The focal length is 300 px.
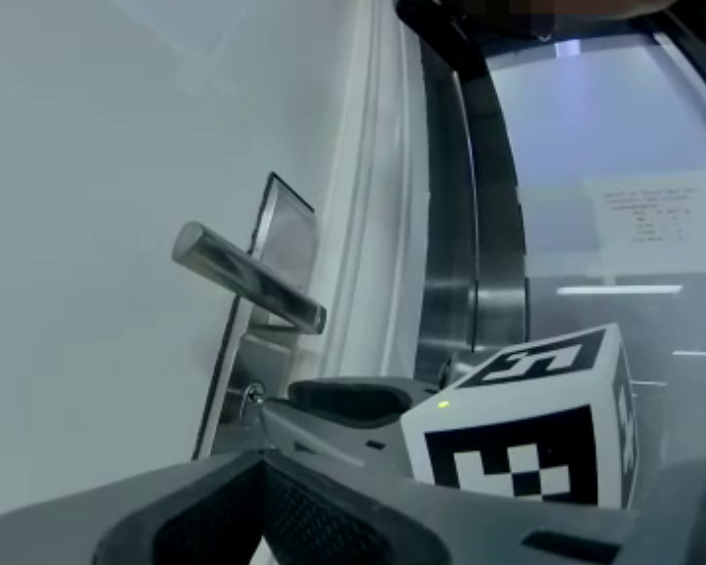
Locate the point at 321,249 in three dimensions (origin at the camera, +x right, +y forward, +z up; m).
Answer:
(-0.033, 0.323, 0.036)

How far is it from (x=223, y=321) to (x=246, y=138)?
166 millimetres

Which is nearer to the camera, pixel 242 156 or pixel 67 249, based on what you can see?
pixel 67 249

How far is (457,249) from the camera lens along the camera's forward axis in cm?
68.9

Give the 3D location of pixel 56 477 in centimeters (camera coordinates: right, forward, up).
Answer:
(-15.7, 8.8, -11.1)

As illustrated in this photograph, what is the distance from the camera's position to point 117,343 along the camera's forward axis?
135 millimetres

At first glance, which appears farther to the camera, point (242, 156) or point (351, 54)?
point (351, 54)

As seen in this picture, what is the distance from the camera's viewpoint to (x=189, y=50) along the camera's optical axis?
19.2 centimetres

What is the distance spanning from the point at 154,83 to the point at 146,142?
0.052 m

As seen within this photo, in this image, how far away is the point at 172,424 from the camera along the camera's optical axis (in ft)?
0.530

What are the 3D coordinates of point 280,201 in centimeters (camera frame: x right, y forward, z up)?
(-6.5, 27.0, 7.7)

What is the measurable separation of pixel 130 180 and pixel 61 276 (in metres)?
0.077

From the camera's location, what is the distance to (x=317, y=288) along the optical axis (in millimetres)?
302

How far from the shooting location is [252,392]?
21.7cm

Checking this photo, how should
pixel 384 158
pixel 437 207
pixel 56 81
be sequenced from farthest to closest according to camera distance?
1. pixel 437 207
2. pixel 384 158
3. pixel 56 81

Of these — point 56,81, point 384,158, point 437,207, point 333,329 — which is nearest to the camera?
point 56,81

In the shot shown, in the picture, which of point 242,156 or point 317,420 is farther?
point 242,156

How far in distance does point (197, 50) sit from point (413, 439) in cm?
31.0

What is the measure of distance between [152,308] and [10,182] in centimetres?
11.4

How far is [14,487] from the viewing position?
0.066 metres

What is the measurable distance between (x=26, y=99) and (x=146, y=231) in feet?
0.369

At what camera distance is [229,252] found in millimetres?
137

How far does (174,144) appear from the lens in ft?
0.586
